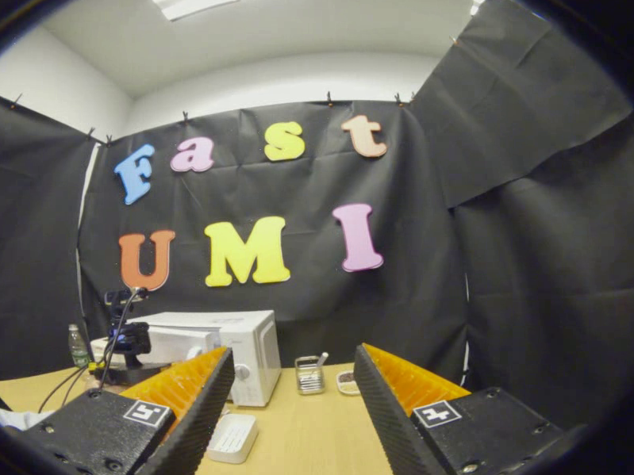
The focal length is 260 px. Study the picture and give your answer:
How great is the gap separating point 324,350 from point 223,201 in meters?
0.864

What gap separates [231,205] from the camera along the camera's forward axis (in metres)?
1.093

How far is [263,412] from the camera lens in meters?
0.457

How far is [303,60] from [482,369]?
8.714 ft

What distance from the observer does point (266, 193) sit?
1.111 metres

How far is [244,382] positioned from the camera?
478 mm

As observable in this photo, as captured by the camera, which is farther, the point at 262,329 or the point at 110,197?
the point at 110,197

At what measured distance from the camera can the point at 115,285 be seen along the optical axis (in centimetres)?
87.5

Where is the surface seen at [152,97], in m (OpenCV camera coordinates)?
(-1.483, -1.558, 1.688)

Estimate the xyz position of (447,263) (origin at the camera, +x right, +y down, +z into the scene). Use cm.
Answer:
(57.3, 12.0, 100.0)

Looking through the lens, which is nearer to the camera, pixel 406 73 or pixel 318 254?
pixel 318 254

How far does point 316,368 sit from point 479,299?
0.730 m

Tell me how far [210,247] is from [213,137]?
2.214 feet

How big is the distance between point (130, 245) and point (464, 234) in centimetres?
150.4

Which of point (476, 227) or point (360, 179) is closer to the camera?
point (476, 227)

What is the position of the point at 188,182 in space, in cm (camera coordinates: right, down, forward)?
(-62.0, -31.4, 110.6)

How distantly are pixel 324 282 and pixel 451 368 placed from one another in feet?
2.564

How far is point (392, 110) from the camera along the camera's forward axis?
3.988 feet

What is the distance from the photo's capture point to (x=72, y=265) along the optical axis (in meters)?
0.769

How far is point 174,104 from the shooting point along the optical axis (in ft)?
5.366

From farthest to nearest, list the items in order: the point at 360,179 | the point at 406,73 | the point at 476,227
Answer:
the point at 406,73 > the point at 360,179 > the point at 476,227

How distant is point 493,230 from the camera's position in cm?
78.9

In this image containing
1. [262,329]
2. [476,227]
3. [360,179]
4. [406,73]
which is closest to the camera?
[262,329]
